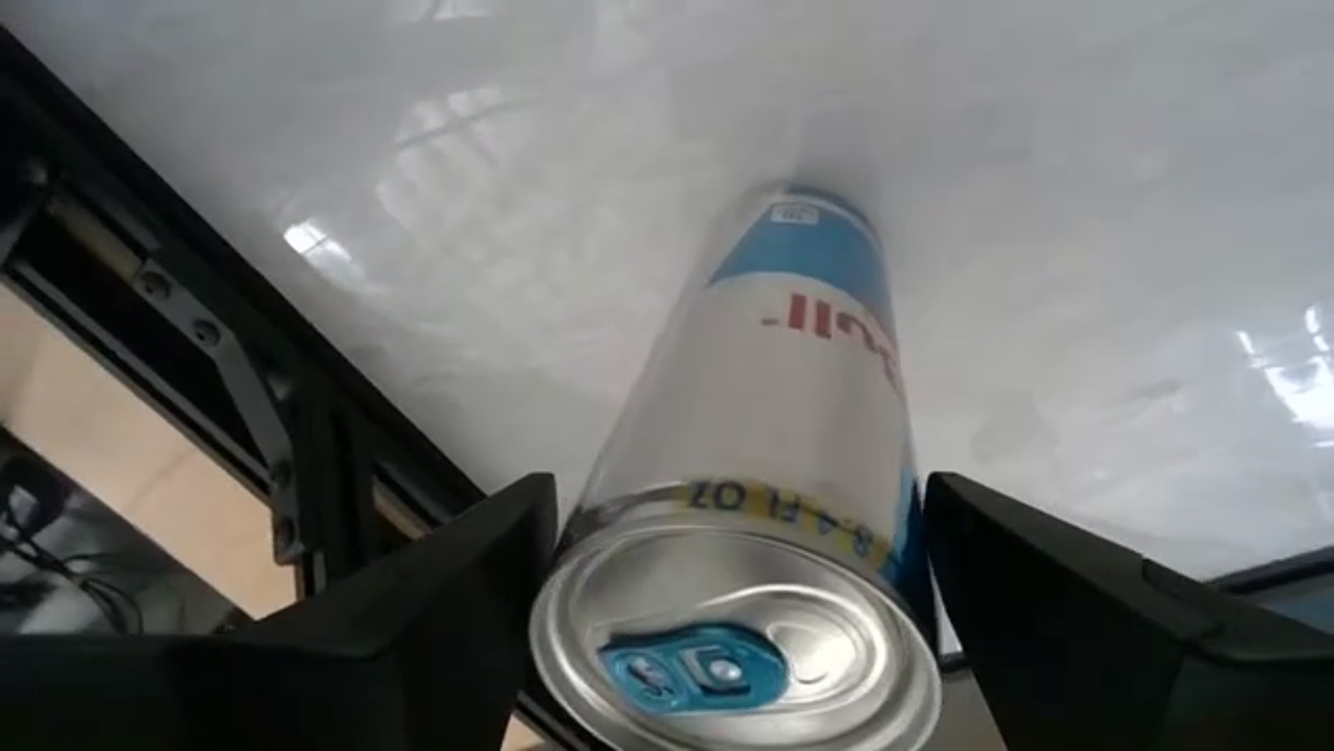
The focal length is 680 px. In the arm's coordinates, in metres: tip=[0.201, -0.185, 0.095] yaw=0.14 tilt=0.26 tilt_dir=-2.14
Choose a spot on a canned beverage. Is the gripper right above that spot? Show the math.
Canned beverage: at (734, 628)
Going straight down, the gripper lands at: (735, 500)
Gap right in the picture ≈ 0.003 m
Gap up in the picture ≈ 0.005 m, ignoring height (the point only appears below the landing spot because of the viewpoint)
Picture right, in the arm's axes = (cos(yaw), sin(yaw)) = (cos(0.14), sin(0.14)) = (0.990, 0.140)
Picture up, in the arm's axes = (-sin(yaw), cos(yaw)) = (-0.140, 0.990)
Move = gap right * picture right + gap up * picture up = 0.003 * (0.990, 0.140) + 0.005 * (-0.140, 0.990) = (0.002, 0.005) m
Target = tip + move = (0.201, -0.185) + (0.002, 0.005) = (0.203, -0.180) m
Length of the move = sqrt(0.002^2 + 0.005^2) = 0.005 m
Lined up (within 0.02 m)? 0.005 < 0.02, so yes
